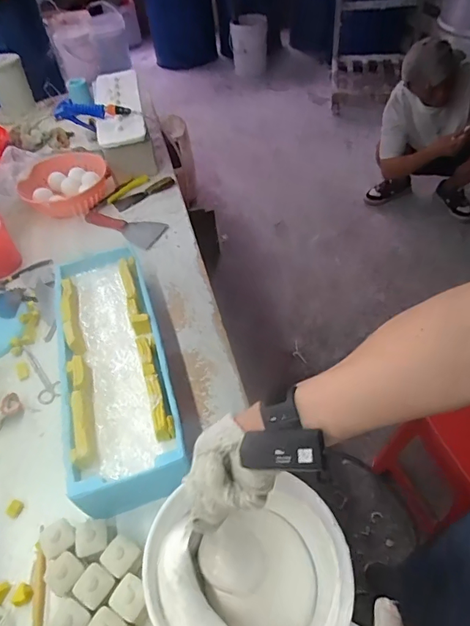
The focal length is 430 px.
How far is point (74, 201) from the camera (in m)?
1.13
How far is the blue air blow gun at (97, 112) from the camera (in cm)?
121.0
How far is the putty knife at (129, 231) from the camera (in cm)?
108.7
